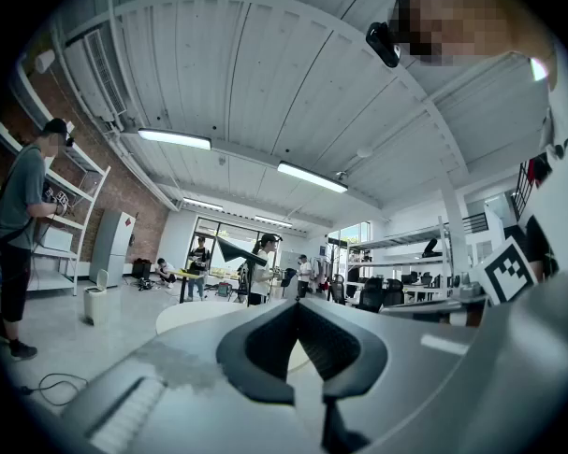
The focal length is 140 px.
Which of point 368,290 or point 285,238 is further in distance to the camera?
point 285,238

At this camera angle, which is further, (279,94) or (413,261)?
(413,261)

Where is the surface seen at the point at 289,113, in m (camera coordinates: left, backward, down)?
(-0.052, -1.386, -1.334)

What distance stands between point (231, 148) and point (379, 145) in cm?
209.8

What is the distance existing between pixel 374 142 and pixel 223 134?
212.9 cm

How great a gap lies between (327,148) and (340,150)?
0.195 m

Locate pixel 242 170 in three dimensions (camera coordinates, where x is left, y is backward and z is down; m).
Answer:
(0.815, -2.618, -1.111)

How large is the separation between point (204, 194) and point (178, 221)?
2.039 metres

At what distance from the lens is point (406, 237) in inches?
73.87

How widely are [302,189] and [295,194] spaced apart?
302 millimetres

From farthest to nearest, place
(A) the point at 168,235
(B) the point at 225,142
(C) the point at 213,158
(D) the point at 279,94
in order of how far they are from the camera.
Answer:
(A) the point at 168,235 → (C) the point at 213,158 → (B) the point at 225,142 → (D) the point at 279,94

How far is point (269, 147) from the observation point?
1955 millimetres

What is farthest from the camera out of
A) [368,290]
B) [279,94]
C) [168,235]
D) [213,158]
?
[168,235]

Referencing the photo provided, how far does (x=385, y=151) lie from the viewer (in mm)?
1565

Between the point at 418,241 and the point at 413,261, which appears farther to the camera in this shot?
the point at 418,241

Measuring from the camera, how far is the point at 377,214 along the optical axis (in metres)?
2.938

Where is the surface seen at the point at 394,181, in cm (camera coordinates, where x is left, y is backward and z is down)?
(-198.3, -207.0, -82.3)

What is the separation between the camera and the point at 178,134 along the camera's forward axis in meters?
1.380

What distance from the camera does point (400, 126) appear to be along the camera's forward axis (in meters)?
1.144

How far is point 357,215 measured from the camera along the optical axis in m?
3.428

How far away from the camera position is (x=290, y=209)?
4.071 m

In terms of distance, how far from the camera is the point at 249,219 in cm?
511.4

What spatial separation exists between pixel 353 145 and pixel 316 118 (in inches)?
24.90
